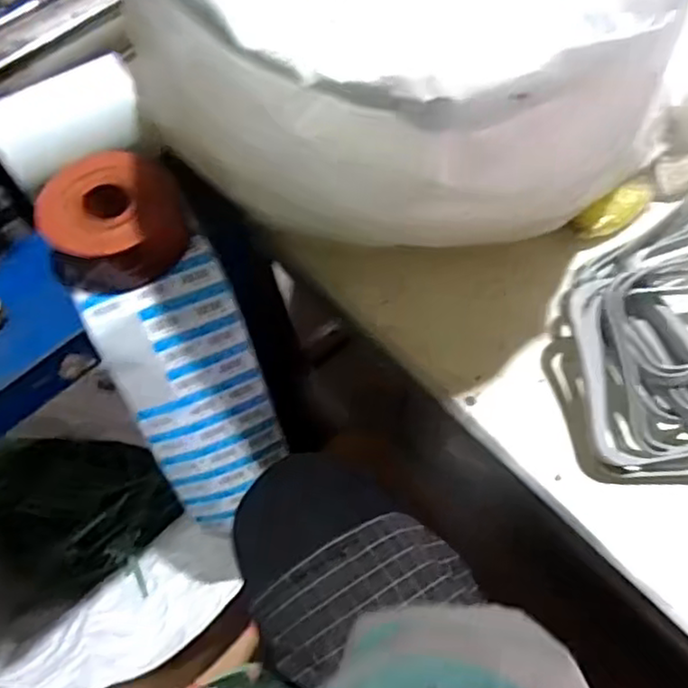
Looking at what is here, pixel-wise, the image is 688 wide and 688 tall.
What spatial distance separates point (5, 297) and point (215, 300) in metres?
0.152

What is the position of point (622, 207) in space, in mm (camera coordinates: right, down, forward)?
(265, -125, 624)

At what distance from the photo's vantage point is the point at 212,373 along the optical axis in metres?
0.597

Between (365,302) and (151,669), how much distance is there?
466 millimetres

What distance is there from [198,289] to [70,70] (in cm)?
20.6

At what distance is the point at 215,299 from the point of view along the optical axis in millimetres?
579

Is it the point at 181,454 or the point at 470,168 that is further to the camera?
the point at 181,454

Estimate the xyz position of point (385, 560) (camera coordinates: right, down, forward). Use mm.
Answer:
(31, 154, 459)

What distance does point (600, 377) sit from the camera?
1.654 ft

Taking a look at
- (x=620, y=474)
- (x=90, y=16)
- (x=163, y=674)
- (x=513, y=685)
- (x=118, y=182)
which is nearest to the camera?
(x=513, y=685)

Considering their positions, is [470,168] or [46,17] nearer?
[470,168]

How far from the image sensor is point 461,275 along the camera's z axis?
0.637m

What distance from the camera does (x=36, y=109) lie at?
0.589 metres

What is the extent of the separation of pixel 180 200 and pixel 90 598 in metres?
0.545

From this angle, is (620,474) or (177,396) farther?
(177,396)

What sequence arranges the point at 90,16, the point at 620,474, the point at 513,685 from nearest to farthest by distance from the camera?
the point at 513,685, the point at 620,474, the point at 90,16

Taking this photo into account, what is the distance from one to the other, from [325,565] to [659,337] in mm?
319

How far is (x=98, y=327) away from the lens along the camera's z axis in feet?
1.826

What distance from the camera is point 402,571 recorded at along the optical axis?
0.462 m

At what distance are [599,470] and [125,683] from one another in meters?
0.545

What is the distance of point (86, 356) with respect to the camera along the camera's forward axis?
0.575 m

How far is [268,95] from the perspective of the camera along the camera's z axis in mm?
374

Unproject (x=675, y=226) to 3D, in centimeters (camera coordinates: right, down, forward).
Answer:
(30.1, -10.3, 58.9)
